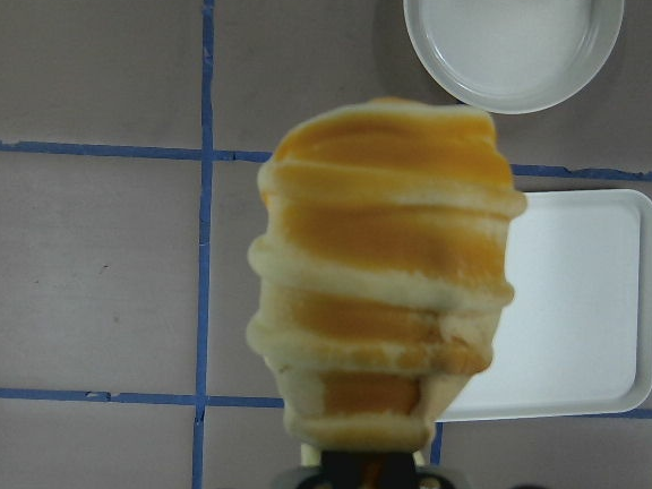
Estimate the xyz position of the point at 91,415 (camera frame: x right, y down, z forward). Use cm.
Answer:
(-23.3, 17.0, 51.5)

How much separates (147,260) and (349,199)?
417 mm

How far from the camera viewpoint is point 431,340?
0.13m

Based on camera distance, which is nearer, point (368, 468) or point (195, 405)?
point (368, 468)

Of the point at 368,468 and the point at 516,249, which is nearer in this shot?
the point at 368,468

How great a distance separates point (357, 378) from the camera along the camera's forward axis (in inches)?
5.03

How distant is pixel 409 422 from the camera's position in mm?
133

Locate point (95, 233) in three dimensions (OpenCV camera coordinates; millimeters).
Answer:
(-219, -10, 498)

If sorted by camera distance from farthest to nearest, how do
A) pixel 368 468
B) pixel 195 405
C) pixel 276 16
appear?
pixel 195 405 → pixel 276 16 → pixel 368 468

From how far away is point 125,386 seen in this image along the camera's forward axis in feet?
1.69

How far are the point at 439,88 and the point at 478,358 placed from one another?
0.41m

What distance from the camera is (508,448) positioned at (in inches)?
20.99

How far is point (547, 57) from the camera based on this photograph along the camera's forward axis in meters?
0.49

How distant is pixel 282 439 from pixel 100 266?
24.7 centimetres

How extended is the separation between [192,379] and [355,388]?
42.3 cm

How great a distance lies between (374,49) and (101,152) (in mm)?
273

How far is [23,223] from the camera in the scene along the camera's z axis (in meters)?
0.49

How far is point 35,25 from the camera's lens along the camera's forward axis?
47.6cm

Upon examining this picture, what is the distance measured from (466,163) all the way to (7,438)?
561 millimetres

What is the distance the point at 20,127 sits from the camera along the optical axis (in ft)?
1.59

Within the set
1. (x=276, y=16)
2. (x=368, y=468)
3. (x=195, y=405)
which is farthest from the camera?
(x=195, y=405)

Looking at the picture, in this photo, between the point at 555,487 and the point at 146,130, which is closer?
the point at 146,130

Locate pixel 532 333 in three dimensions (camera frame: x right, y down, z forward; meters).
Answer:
(0.206, 0.089, 0.522)
